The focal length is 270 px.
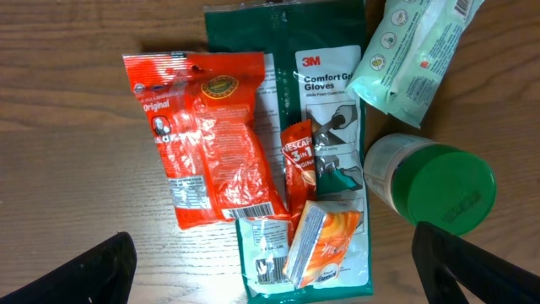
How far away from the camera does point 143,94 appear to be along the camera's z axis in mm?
223

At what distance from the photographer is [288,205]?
258 mm

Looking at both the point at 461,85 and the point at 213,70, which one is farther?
the point at 461,85

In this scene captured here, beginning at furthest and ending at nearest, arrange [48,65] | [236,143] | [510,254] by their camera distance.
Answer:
[510,254] → [48,65] → [236,143]

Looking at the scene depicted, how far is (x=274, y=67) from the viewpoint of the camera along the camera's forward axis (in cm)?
23.9

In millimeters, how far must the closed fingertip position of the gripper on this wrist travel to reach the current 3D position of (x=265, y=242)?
184

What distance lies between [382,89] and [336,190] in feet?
0.33

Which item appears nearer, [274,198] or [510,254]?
[274,198]

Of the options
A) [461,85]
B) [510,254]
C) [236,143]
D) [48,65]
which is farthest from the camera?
[510,254]

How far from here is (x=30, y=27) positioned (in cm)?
23.2

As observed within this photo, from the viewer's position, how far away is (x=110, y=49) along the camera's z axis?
0.24 metres

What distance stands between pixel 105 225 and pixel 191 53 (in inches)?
7.48

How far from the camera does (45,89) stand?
0.24m

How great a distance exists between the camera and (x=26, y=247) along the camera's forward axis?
27.3 centimetres

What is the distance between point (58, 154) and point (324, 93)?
0.25m

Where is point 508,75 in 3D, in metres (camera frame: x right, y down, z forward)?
(0.237, -0.074, 0.266)

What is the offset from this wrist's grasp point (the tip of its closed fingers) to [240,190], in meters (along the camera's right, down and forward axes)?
(-0.023, -0.002, 0.134)

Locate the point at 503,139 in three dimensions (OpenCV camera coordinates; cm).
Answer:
(24.4, -1.1, 28.0)

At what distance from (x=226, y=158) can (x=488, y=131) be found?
0.27m

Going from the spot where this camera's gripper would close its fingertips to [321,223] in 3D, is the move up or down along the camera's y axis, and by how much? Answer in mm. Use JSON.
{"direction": "down", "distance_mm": 25}

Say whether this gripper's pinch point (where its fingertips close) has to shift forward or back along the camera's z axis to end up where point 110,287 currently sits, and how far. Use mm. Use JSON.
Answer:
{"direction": "back", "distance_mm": 17}

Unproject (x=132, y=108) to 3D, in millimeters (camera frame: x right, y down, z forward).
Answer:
(-125, -39, 251)

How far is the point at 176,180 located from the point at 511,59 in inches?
13.28

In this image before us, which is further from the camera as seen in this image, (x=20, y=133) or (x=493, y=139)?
(x=493, y=139)

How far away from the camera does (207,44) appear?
0.795ft

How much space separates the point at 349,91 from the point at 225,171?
13.2cm

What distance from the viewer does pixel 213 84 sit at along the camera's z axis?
21.4cm
